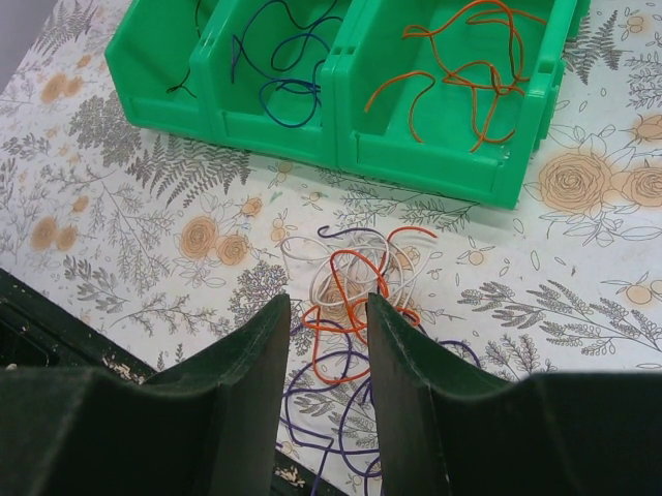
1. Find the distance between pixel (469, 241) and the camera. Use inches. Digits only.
10.6
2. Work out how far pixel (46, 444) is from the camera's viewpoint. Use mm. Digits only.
30
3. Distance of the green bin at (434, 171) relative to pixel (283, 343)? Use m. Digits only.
0.167
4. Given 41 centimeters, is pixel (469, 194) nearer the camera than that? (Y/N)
Y
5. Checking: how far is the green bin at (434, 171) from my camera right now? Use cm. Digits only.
25.1
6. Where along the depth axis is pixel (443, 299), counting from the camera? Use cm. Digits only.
26.3
